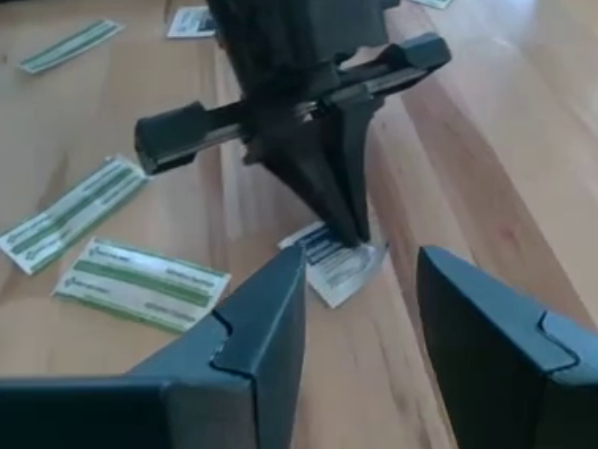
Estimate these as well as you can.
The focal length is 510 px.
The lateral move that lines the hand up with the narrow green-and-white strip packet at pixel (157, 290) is 3.8 inches left.
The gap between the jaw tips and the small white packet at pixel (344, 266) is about 6.8 inches.
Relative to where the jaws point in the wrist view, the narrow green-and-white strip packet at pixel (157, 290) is 3.8 inches down.
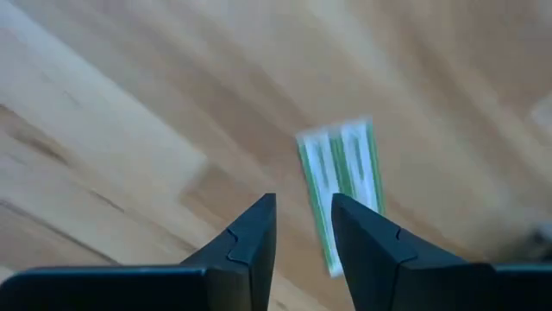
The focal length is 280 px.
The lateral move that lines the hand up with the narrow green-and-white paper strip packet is 0.8 inches right.
